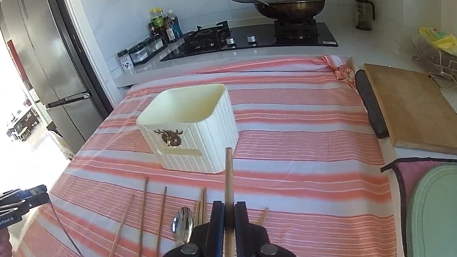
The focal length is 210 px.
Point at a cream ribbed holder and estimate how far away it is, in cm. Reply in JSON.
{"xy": [193, 132], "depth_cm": 34.0}
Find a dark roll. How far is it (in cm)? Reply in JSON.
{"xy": [369, 104], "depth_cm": 38.7}
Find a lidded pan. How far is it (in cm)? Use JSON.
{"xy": [286, 4], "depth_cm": 63.7}
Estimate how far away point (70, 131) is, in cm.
133.8
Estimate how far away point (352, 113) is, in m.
0.436
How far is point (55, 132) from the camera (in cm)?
149.1
